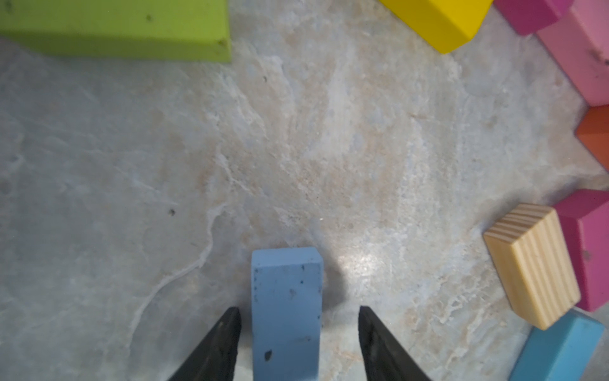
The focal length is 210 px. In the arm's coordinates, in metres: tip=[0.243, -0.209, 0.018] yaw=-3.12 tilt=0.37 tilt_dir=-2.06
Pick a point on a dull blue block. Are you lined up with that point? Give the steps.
Dull blue block: pixel (286, 306)
Where the gripper would land: (300, 314)
Error right in the picture ~ -0.008 m
Error up in the picture ~ 0.010 m
Picture right, in the arm's axes = (cos(yaw), sin(yaw)) = (cos(-3.12), sin(-3.12)) = (-1.000, -0.022)
Picture up, in the arm's axes = (-sin(yaw), cos(yaw)) = (0.022, -1.000)
Move = error right * picture right + error up * picture up = -0.008 * (-1.000, -0.022) + 0.010 * (0.022, -1.000) = (0.008, -0.010) m
Goal = tip + move = (0.243, -0.209) + (0.008, -0.010) = (0.251, -0.219) m
Distance to move = sqrt(0.008**2 + (-0.010)**2) = 0.013 m
Lined up (within 0.02 m)? 0.013 < 0.02, so yes
